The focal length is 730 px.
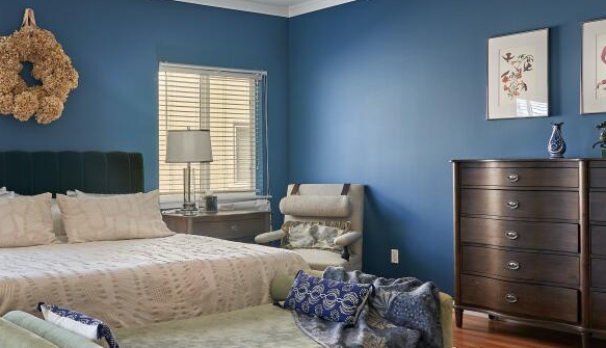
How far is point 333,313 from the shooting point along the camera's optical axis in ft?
11.3

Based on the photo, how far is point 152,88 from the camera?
20.5 feet

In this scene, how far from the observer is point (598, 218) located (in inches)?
185

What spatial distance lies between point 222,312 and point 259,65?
12.5ft

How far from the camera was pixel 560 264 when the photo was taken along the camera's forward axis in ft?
15.9

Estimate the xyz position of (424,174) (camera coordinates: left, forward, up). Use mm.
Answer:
(-966, 6225, -14)

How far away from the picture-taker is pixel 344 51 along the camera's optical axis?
684cm

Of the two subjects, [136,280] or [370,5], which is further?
[370,5]

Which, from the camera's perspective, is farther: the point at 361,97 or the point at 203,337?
the point at 361,97

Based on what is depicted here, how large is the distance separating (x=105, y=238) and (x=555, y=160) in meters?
2.91

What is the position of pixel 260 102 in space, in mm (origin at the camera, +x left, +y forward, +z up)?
(438, 7168, 684)

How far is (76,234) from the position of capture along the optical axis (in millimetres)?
4648

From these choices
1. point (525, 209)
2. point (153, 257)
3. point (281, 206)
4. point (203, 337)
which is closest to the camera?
point (203, 337)

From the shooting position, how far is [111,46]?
19.6 ft

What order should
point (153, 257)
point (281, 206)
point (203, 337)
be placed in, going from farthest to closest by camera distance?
point (281, 206) > point (153, 257) > point (203, 337)

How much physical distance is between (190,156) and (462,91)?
219 cm

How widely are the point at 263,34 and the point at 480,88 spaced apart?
7.38ft

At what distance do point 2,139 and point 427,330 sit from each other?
139 inches

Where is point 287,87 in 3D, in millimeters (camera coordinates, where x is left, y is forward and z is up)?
(183, 7339, 836)

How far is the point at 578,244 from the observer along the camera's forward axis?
4.76 m

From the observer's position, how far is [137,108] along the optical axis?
20.2ft

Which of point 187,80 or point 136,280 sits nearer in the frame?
point 136,280

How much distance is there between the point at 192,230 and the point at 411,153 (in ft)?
6.35
